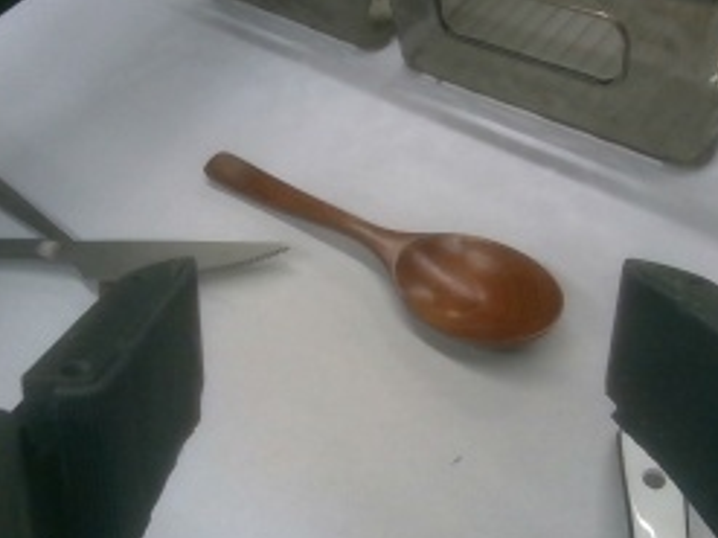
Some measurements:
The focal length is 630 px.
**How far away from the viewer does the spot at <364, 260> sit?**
259 millimeters.

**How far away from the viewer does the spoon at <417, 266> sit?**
232 millimeters.

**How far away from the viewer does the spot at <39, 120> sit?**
370 millimeters.

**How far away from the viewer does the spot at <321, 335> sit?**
244 millimeters.

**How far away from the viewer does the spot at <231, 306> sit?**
262 millimeters.

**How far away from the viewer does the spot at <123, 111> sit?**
355 millimeters.

